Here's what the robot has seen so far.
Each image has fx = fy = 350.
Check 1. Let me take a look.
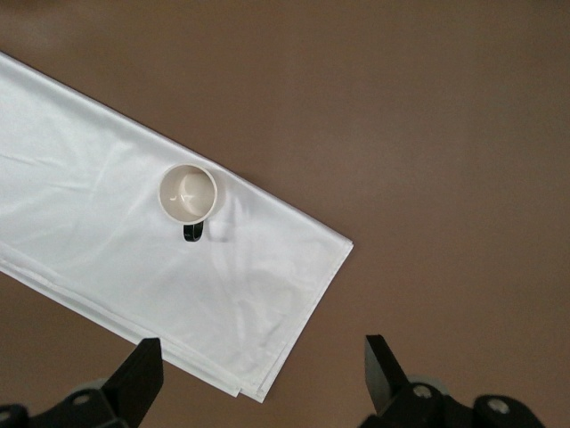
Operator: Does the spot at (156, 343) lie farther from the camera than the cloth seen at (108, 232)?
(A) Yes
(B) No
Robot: B
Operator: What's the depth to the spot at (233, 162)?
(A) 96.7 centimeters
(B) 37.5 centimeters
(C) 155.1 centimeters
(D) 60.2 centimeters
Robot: D
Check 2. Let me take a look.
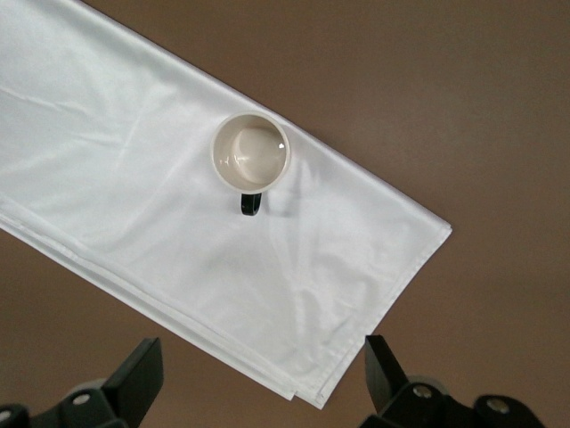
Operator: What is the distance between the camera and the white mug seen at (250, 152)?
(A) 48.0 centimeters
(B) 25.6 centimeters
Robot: A
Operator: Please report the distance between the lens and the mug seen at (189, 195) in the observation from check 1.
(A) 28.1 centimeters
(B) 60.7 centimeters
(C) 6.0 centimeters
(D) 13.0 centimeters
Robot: B
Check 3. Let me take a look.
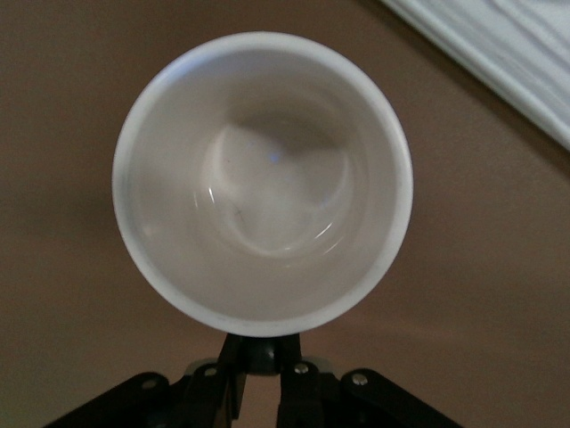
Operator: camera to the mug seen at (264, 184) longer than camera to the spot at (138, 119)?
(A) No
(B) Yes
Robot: B
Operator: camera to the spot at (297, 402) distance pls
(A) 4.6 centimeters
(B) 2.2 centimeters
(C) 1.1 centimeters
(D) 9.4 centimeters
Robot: D
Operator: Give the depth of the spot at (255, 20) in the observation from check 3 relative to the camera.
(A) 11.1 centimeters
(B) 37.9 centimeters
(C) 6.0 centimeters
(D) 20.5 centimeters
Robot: D
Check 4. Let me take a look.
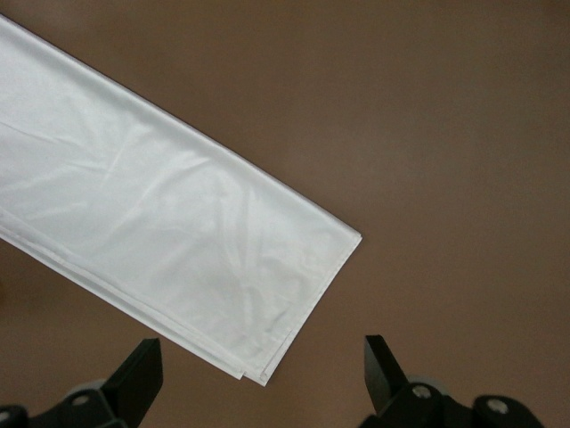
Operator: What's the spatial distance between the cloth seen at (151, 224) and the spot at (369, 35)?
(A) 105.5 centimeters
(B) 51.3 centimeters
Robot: B
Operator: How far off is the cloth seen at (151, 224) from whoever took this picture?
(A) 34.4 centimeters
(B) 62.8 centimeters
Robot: B
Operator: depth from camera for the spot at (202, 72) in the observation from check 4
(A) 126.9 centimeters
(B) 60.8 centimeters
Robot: B
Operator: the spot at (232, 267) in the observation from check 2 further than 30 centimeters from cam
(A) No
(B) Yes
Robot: B
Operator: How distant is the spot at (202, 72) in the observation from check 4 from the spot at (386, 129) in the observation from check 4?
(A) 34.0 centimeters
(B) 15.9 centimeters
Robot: A
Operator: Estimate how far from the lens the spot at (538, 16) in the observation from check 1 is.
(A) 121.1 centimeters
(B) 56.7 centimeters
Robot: B
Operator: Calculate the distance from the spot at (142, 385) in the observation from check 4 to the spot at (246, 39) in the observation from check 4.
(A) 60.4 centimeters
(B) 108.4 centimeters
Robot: A
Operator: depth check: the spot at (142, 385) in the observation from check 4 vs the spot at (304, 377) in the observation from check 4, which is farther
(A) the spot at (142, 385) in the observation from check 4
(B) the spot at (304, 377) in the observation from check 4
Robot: B
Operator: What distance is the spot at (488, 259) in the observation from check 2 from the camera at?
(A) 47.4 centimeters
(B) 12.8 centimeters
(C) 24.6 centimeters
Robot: A
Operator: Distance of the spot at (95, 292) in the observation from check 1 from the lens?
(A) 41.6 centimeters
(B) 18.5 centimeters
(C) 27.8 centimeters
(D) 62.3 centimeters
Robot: D
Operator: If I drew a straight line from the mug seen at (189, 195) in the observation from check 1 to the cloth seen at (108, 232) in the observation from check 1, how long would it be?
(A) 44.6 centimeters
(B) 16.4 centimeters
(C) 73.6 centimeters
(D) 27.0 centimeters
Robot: B
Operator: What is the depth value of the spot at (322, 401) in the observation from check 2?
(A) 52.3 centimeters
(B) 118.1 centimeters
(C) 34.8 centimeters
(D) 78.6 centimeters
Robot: A
